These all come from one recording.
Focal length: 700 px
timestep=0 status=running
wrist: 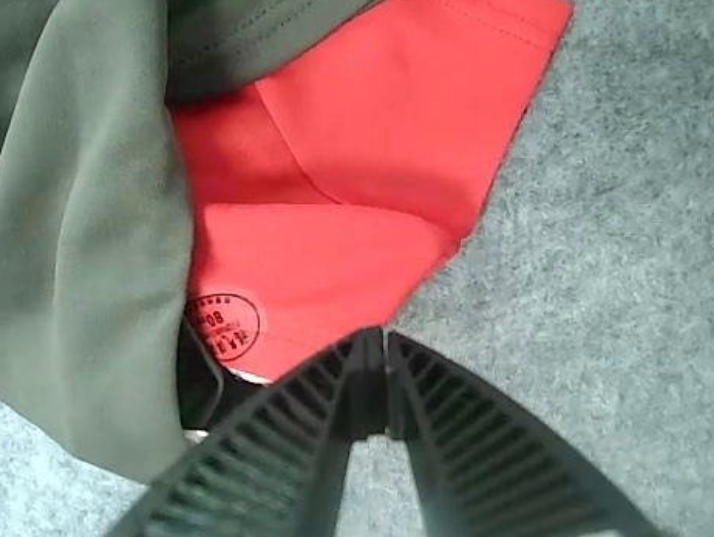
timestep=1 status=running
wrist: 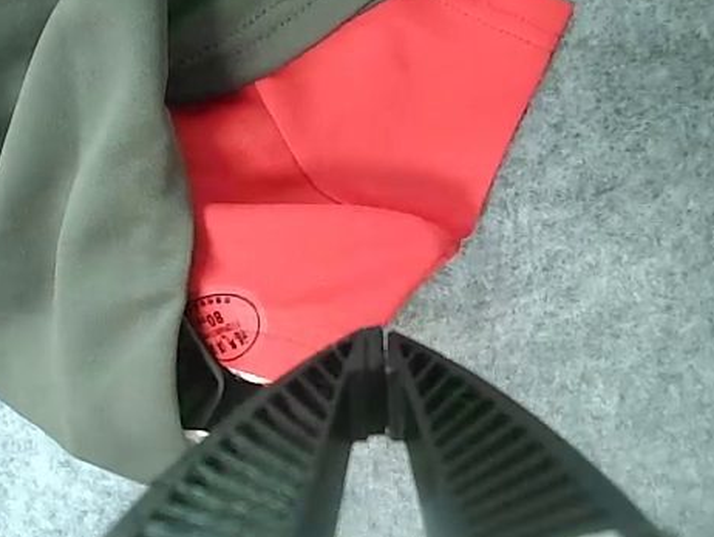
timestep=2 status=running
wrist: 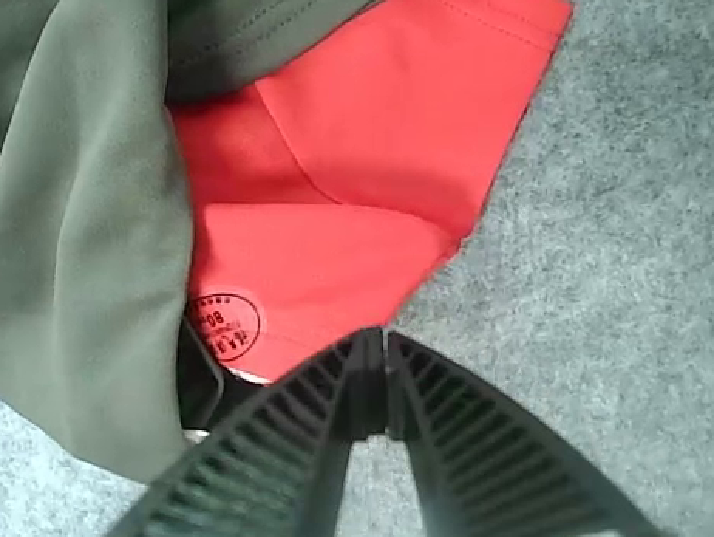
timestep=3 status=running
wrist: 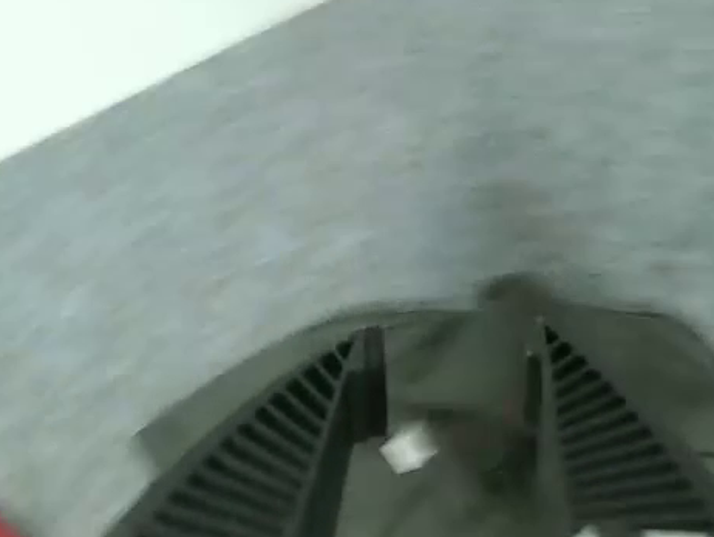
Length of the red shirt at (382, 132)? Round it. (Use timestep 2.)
5 inches.
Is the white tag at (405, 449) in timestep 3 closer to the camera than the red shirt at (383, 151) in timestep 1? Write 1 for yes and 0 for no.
0
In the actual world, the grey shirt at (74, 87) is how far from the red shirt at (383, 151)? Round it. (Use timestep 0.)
4 inches.
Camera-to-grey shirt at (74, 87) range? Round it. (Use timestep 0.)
8 inches.
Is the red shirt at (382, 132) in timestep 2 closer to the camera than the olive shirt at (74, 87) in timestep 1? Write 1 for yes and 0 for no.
0
